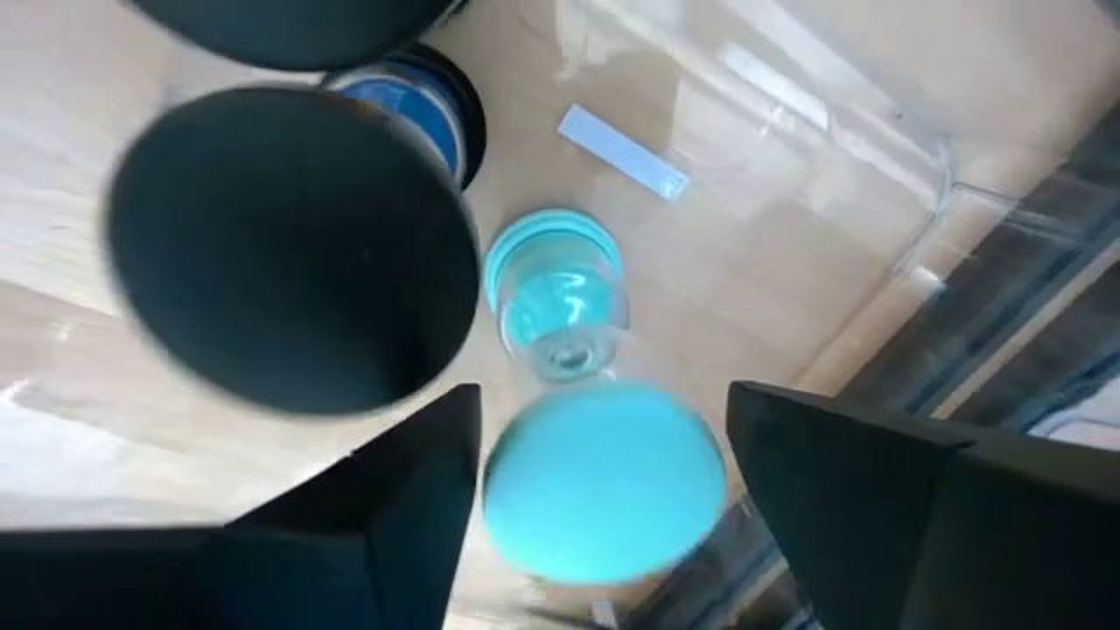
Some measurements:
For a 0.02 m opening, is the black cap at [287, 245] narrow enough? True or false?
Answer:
False
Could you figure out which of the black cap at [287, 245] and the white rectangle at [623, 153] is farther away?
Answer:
Looks like the white rectangle.
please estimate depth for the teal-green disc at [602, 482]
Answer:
Somewhere near 9.5 cm.
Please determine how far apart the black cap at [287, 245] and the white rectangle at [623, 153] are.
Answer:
It comes to 12.3 cm.
